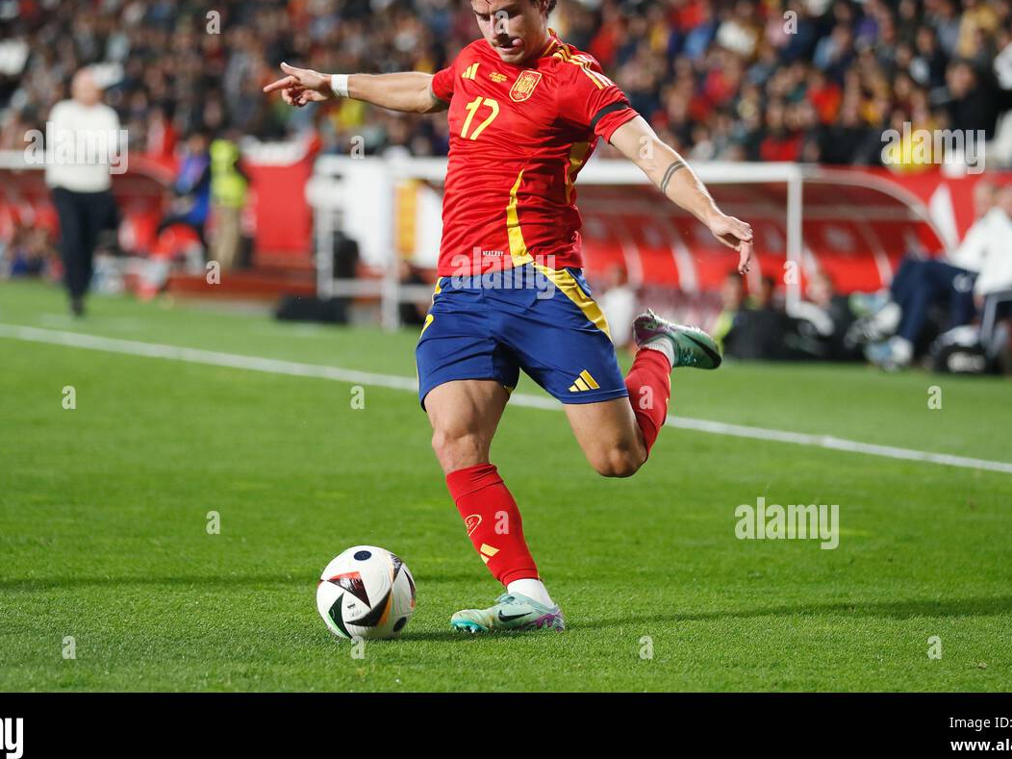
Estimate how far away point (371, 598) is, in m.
5.75
